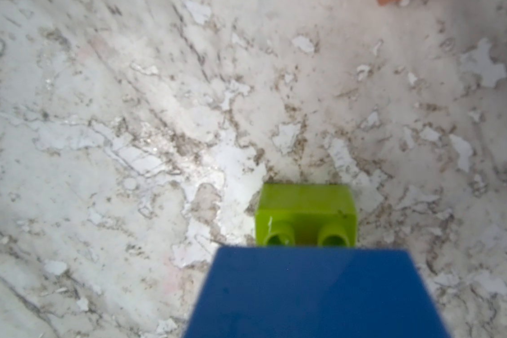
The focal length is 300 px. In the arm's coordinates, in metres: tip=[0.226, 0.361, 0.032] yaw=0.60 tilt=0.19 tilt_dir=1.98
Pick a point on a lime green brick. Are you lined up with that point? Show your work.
Lime green brick: at (305, 214)
Where the gripper would land: (296, 261)
Offset right in the image ≈ 0.002 m
Offset up in the image ≈ 0.029 m
Image right, in the arm's axes = (cos(yaw), sin(yaw)) = (cos(0.60), sin(0.60)) = (0.825, 0.565)
Image up, in the arm's axes = (-sin(yaw), cos(yaw)) = (-0.565, 0.825)
Move = offset right · image right + offset up · image up = 0.002 · (0.825, 0.565) + 0.029 · (-0.565, 0.825) = (-0.015, 0.025) m
New position = tip + move = (0.226, 0.361) + (-0.015, 0.025) = (0.211, 0.386) m
Distance to move = √((-0.015)² + 0.025²) = 0.029 m
Lined up (within 0.02 m)? 0.029 ≥ 0.02, so no
